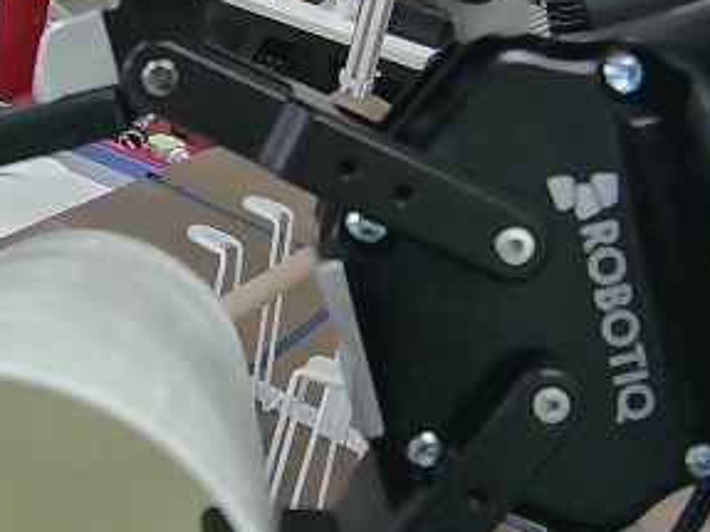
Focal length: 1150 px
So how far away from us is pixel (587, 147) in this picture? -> Approx. 0.176 m
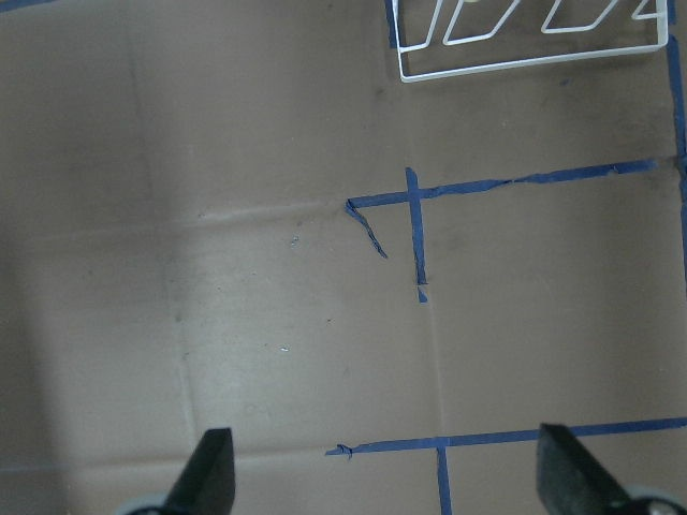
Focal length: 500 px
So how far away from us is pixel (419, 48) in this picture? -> Approx. 0.450 m
